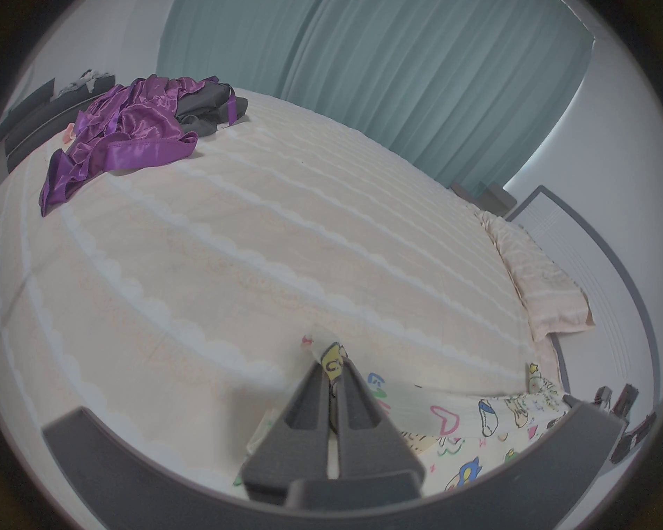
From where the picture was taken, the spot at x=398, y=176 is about 52.3 cm away.
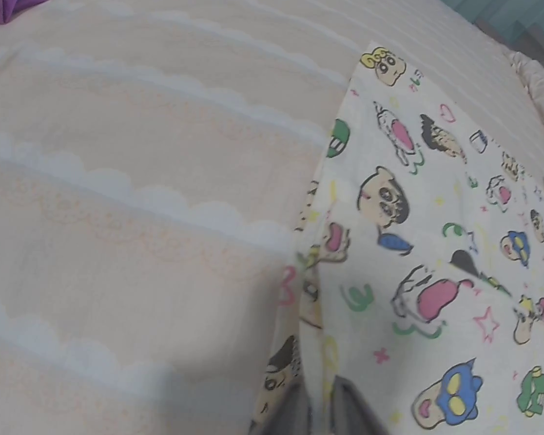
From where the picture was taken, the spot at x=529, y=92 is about 50.3 cm away.
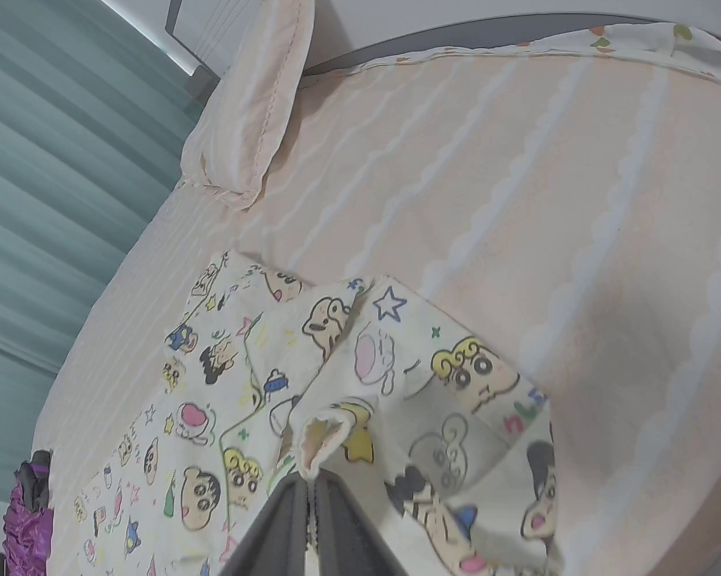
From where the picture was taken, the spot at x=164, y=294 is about 46.8 cm away.
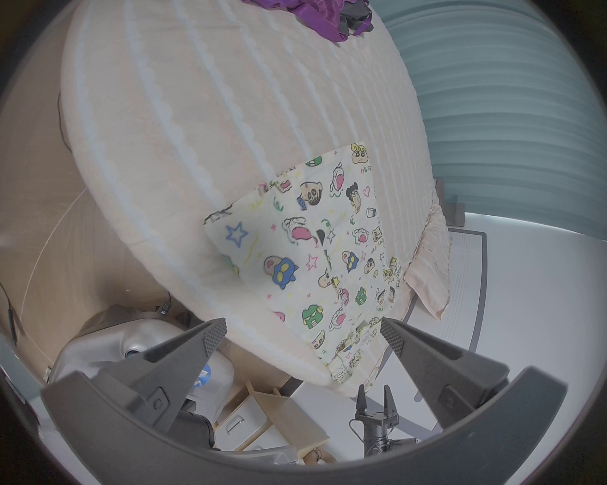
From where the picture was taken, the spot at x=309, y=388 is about 84.4 cm away.
